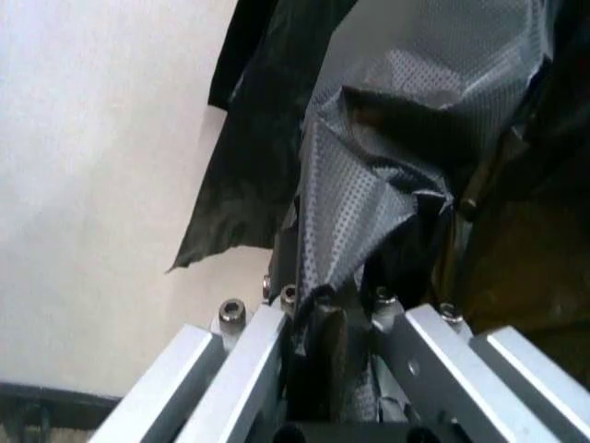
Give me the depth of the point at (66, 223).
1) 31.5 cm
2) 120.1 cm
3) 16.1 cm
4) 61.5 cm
1)
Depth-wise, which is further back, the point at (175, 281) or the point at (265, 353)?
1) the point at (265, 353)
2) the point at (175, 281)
2)
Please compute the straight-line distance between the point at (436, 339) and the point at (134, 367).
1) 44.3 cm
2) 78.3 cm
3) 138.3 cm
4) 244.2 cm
1)
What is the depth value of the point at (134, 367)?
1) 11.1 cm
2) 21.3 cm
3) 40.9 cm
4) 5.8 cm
3)
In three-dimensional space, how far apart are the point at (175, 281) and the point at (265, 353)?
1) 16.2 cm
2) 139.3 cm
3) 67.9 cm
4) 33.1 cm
4)
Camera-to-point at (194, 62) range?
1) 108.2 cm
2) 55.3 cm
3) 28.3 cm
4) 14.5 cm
3)
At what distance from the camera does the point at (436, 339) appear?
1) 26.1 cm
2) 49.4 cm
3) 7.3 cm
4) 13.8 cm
3)
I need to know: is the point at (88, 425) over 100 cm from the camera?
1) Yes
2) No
2)
